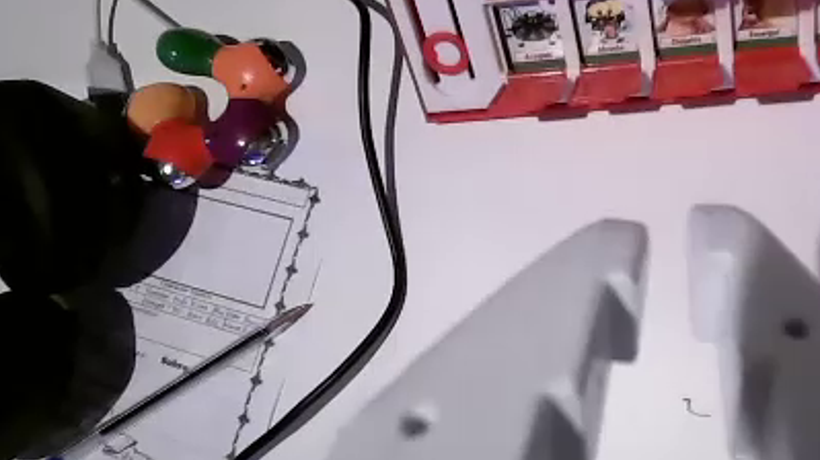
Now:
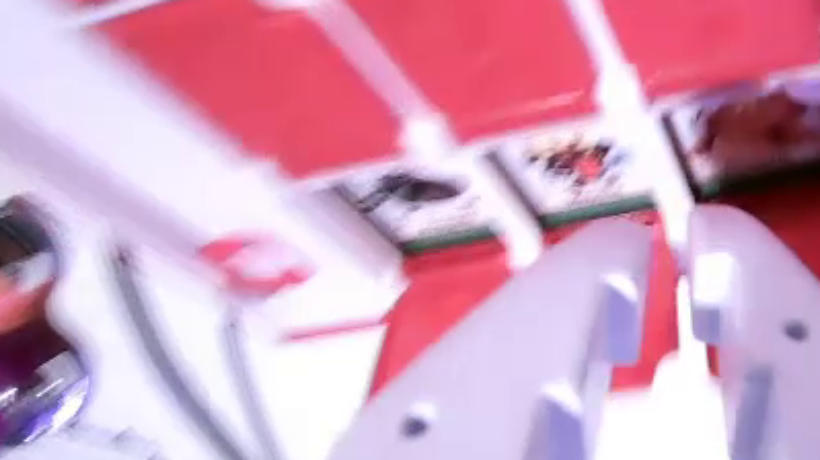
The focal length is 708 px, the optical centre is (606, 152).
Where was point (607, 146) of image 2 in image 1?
[622, 17]
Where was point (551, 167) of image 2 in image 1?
[594, 27]
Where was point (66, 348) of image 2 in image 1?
[289, 121]
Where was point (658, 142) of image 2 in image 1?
[647, 18]
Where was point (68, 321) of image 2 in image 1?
[288, 112]
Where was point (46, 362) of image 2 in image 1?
[274, 125]
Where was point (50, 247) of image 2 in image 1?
[296, 68]
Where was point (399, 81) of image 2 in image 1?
out of view
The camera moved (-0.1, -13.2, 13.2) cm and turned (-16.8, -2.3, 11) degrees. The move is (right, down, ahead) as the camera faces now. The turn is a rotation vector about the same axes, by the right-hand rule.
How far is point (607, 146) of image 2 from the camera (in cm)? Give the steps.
In image 1: (622, 17)
Lens distortion: small
With the camera's turn undone = (622, 17) rotated by (16.8, 2.3, -11) degrees = (603, -221)
Shift in y = -221 − 146 = -367 px
Pixels from centre = -221 − 152 = -373 px
Depth = (focal length × move down − pixels from centre × move ahead) / shift = (708 × (-13.2) − (-373) × 13.2) / (-367) = (-9345.6 − (-4923.6)) / (-367) = -4422 / (-367) = 12.0 cm
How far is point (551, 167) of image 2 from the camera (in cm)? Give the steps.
In image 1: (594, 27)
Lens distortion: small
With the camera's turn undone = (594, 27) rotated by (16.8, 2.3, -11) degrees = (575, -202)
Shift in y = -202 − 167 = -369 px
Pixels from centre = -202 − 152 = -354 px
Depth = (focal length × move down − pixels from centre × move ahead) / shift = (708 × (-13.2) − (-354) × 13.2) / (-369) = (-9345.6 − (-4672.8)) / (-369) = -4672.8 / (-369) = 12.7 cm
